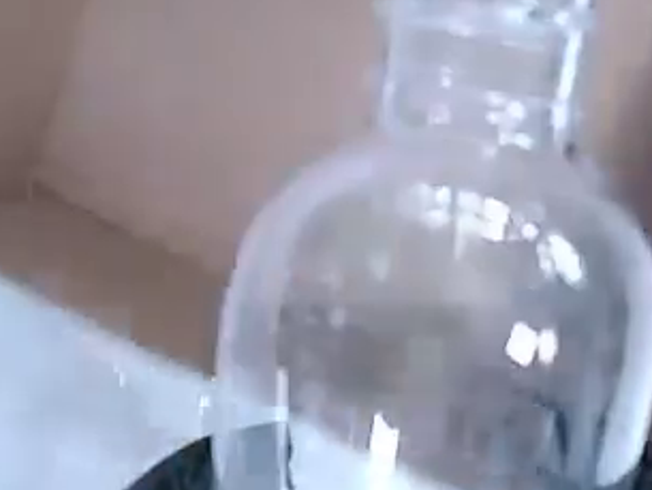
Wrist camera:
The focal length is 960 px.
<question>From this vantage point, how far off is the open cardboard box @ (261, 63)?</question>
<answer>~22.0 centimeters.</answer>
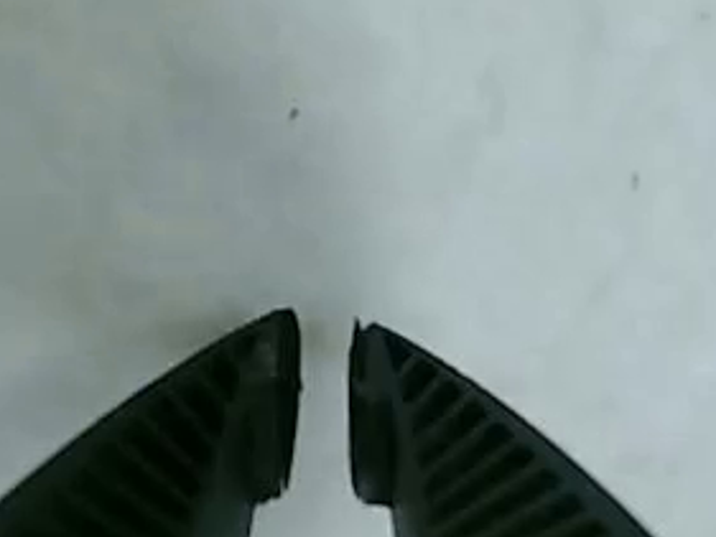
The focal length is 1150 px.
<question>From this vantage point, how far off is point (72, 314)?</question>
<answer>~13.3 centimeters.</answer>
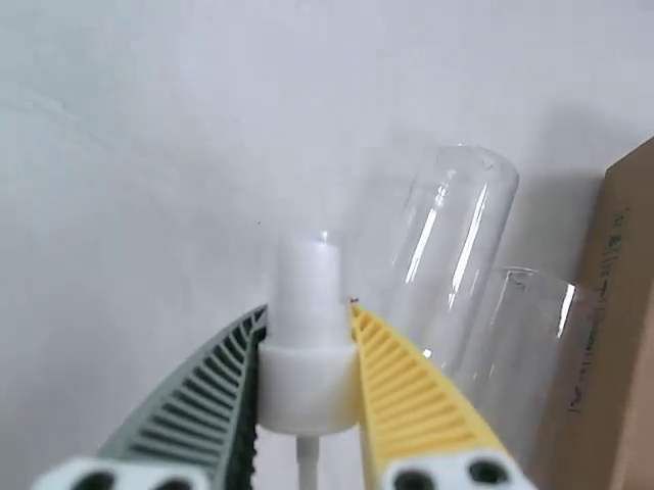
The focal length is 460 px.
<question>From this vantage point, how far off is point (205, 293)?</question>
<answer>~20.4 centimeters.</answer>
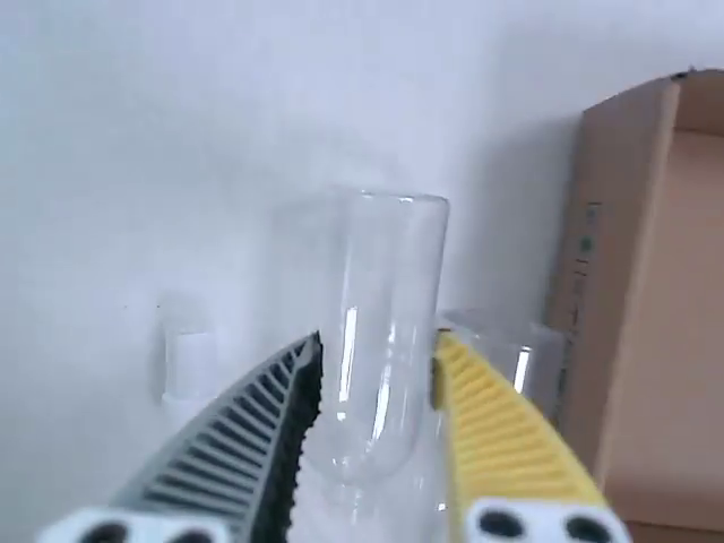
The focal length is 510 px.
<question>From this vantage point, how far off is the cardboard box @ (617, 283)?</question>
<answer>~13.9 centimeters.</answer>
